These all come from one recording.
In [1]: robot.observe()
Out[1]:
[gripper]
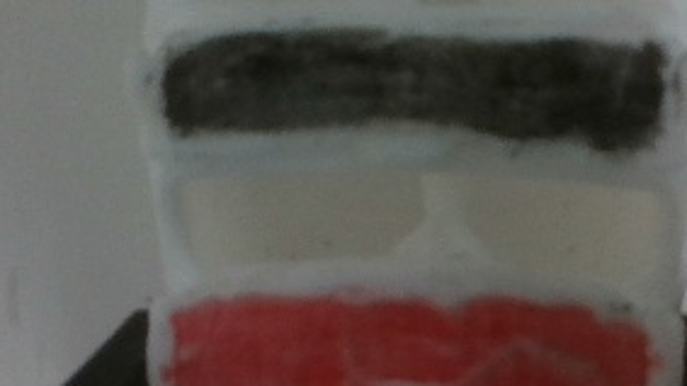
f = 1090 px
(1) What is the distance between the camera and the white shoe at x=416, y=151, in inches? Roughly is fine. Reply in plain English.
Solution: 3 in, roughly.
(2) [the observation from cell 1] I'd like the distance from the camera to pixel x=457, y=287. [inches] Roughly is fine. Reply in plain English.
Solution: About 3 in from the camera.
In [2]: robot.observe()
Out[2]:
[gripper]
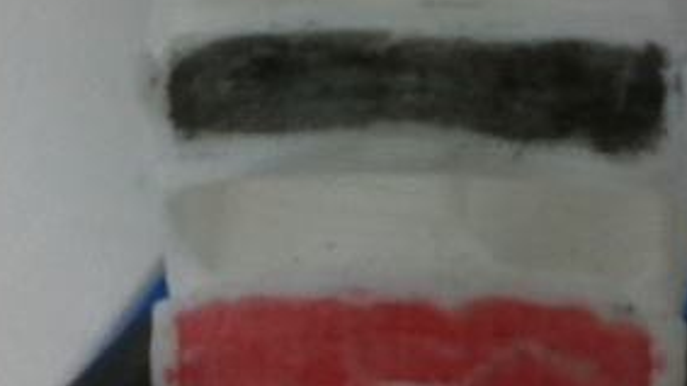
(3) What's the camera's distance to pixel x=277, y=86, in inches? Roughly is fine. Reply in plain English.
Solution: That's 3 in.
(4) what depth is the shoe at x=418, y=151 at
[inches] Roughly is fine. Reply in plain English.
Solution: The shoe at x=418, y=151 sits about 3 in away.
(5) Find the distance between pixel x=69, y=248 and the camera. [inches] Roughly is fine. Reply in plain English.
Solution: It's about 7 in away.
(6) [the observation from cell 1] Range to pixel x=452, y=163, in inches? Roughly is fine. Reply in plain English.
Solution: 3 in.
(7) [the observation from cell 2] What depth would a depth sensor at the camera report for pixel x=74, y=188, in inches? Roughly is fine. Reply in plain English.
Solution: Estimated at 7 in.
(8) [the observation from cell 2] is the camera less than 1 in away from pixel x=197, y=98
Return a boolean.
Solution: false
